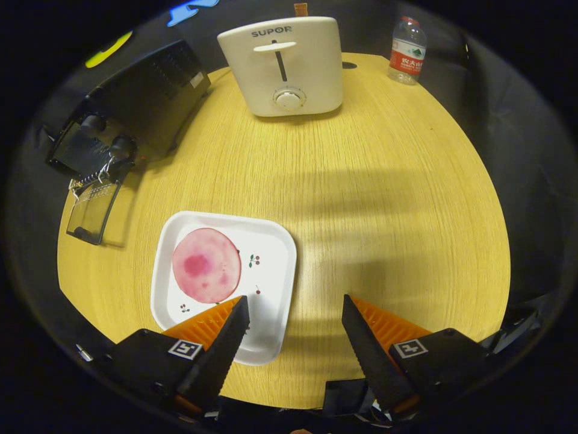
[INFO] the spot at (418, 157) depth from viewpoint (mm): 173
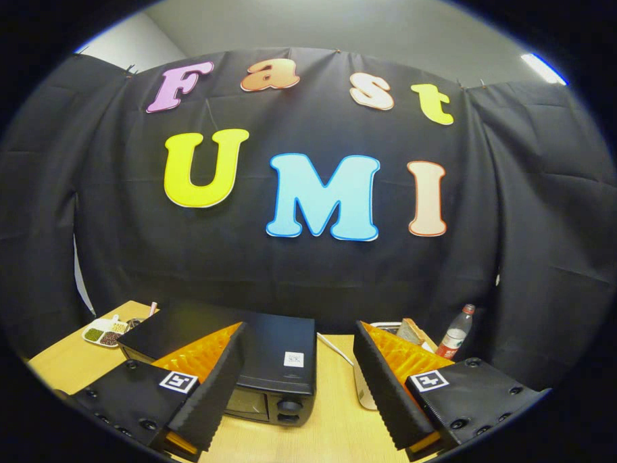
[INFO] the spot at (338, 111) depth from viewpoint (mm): 617
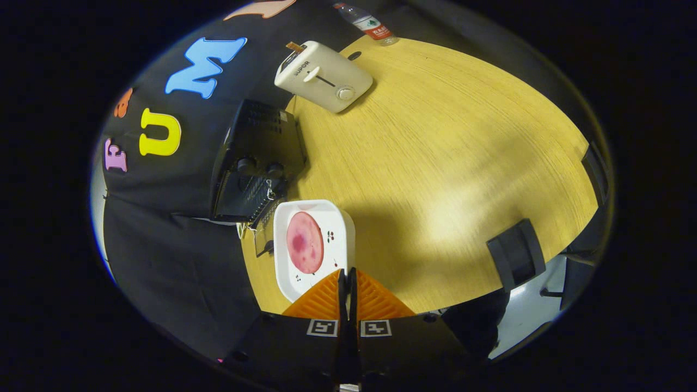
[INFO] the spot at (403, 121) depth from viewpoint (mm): 239
